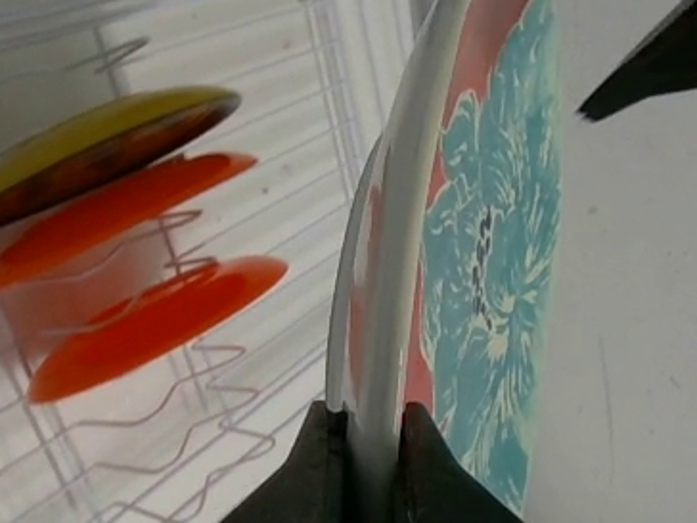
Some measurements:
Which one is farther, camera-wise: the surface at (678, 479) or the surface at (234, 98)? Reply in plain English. Looks like the surface at (678, 479).
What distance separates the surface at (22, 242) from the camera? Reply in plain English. The surface at (22, 242) sits about 13.4 in away.
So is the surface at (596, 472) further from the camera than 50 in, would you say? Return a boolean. False
